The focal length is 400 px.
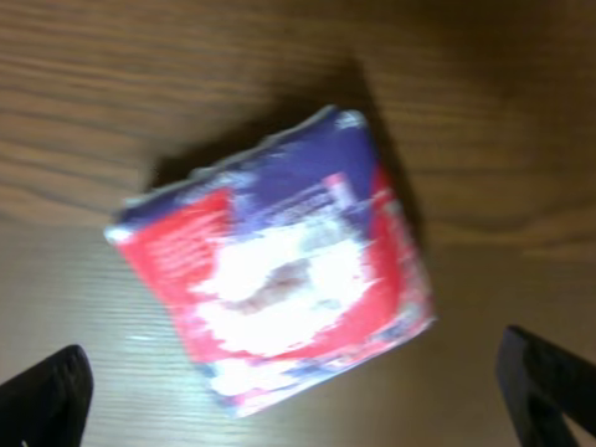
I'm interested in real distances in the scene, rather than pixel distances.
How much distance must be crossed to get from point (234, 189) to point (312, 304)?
67mm

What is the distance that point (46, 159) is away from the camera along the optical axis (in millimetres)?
225

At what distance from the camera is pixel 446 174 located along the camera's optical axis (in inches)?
10.03

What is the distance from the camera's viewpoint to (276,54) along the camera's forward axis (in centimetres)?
22.7

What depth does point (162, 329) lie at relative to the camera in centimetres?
25.7

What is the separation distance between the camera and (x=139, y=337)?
0.840 feet

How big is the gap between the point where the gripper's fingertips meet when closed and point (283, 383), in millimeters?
125

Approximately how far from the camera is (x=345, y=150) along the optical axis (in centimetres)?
18.9

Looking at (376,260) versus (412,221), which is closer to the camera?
(376,260)

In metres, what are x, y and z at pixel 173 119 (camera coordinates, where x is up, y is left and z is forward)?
(0.060, 0.072, 0.229)

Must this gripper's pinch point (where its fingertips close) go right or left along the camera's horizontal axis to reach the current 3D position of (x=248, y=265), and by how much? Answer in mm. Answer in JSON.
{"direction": "left", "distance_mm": 19}

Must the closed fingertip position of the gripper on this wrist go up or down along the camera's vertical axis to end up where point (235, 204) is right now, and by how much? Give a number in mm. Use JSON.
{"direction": "up", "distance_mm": 43}

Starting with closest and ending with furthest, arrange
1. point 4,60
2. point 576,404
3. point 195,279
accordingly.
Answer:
point 576,404 < point 195,279 < point 4,60

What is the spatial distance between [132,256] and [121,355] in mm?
104

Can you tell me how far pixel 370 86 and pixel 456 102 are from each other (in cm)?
5.4

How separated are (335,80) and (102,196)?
15.3 cm

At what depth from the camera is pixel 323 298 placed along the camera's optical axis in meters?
0.20

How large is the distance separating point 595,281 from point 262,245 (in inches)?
9.55

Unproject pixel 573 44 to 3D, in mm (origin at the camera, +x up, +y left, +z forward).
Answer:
(108, -164, 246)

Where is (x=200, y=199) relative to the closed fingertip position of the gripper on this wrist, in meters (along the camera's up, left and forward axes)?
(0.046, 0.041, 0.091)

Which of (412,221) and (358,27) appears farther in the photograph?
(412,221)

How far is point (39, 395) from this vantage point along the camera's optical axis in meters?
0.07

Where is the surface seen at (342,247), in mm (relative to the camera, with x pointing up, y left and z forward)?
(-11, -20, 191)

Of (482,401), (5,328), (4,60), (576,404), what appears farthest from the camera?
(482,401)

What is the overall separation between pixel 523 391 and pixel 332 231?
0.11m

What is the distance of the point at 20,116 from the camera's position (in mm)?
218

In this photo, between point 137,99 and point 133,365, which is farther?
point 133,365
